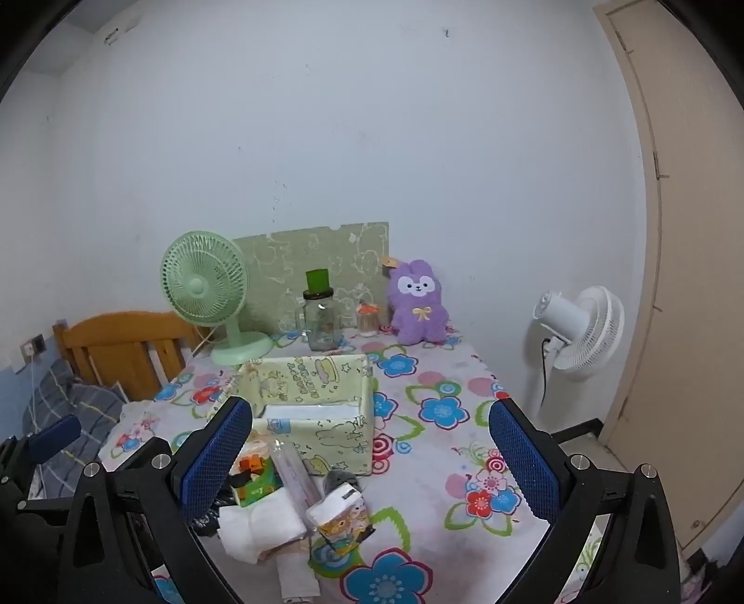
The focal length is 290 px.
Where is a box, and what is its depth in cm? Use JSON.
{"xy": [311, 401], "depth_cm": 44.4}
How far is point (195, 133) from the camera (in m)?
0.583
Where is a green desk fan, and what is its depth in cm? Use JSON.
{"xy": [202, 267], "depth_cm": 50.5}
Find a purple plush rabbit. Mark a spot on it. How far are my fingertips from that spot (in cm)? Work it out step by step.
Where the fingertips would meet: at (372, 397), depth ~ 12.9 cm
Purple plush rabbit: at (414, 290), depth ~ 67.7 cm
Ahead = object depth - fingertip depth = 67.7 - 12.9 = 54.8 cm
Right of the fingertips ~ 10.6 cm
Down from the fingertips ~ -10.3 cm
Total distance = sqrt(ahead**2 + right**2 + down**2) = sqrt(54.8**2 + 10.6**2 + (-10.3)**2) = 56.8 cm
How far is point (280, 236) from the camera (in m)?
0.717
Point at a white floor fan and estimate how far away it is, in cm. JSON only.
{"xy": [587, 325], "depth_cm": 61.5}
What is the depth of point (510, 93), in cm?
58.2
